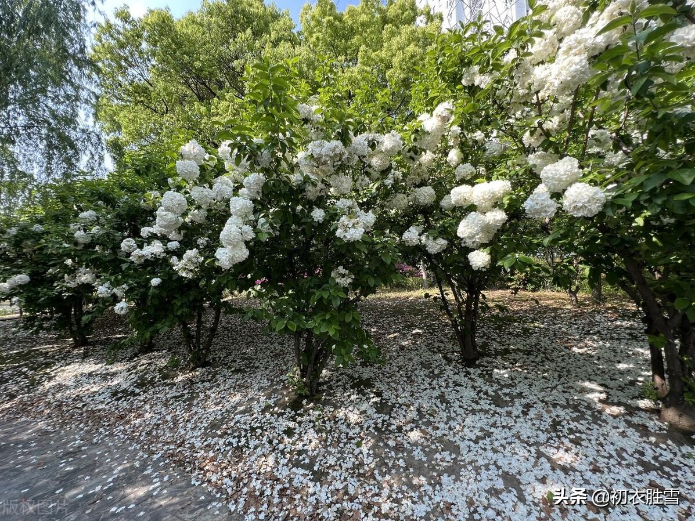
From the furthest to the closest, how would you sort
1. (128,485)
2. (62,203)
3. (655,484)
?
(62,203), (128,485), (655,484)

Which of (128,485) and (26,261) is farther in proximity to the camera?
(26,261)

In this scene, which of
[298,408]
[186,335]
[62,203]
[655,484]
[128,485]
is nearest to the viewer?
[655,484]

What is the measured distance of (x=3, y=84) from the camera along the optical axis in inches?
162

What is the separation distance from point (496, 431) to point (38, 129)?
752 cm

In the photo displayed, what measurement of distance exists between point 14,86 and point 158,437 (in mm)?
5422

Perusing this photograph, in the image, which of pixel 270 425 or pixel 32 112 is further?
pixel 32 112

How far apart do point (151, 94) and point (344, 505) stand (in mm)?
10668

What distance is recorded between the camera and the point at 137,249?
3.04 m

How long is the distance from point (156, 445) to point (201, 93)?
988 centimetres

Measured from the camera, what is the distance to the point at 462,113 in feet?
7.55

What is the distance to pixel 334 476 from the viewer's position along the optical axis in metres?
2.02

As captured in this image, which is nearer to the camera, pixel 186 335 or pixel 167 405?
pixel 167 405

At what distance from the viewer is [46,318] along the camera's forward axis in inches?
189

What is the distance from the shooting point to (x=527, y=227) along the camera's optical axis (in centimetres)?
271

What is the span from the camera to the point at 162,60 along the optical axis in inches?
314

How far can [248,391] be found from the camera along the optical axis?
316cm

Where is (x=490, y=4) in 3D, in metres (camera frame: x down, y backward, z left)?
(-13.37, -15.12, -7.45)

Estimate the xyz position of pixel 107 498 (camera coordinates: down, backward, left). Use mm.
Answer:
(1625, -1984, 1643)

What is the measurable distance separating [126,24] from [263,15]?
389cm

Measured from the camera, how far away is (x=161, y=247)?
2867 mm

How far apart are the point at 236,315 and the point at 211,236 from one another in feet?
13.1

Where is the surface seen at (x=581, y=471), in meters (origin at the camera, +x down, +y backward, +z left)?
(1.38, -1.89, -1.52)
